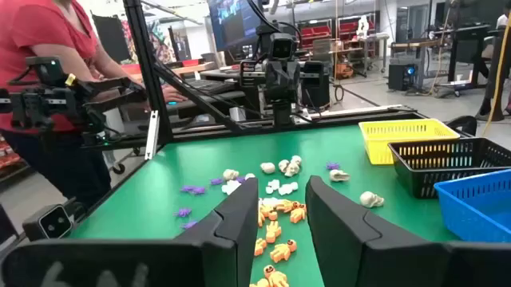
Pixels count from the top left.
Input: What is the lateral distance, with direction, from the gripper tips to the blue bin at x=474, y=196, in centimetres?
Output: Approximately 28.5 centimeters right.
Input: For the fingertips to meet the purple spider at x=184, y=212, what sideways, vertical and forward/back shift is required, in centimetres?
Output: 14.6 centimeters left, 22.4 centimeters down and 29.8 centimeters forward, gripper frame.
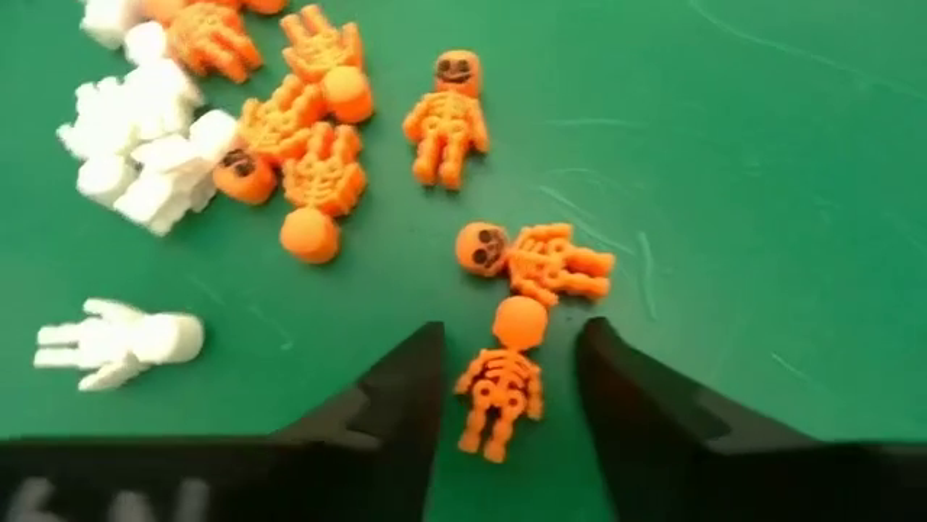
Input: What is the lateral distance, with direction, from the gripper tips to the orange figurine at x=442, y=125, in centimetres?
Output: Approximately 1.6 centimeters left.
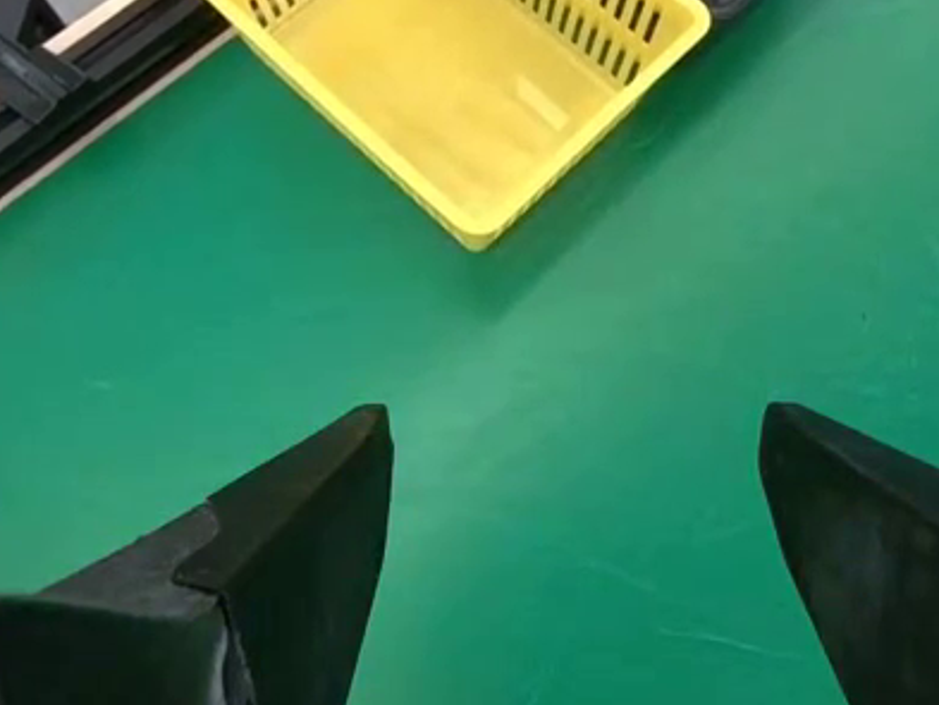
Input: What is the lateral distance, with direction, from the gripper tips to the yellow slatted plastic bin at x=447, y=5, in centimetres?
Output: Approximately 3.4 centimeters left.
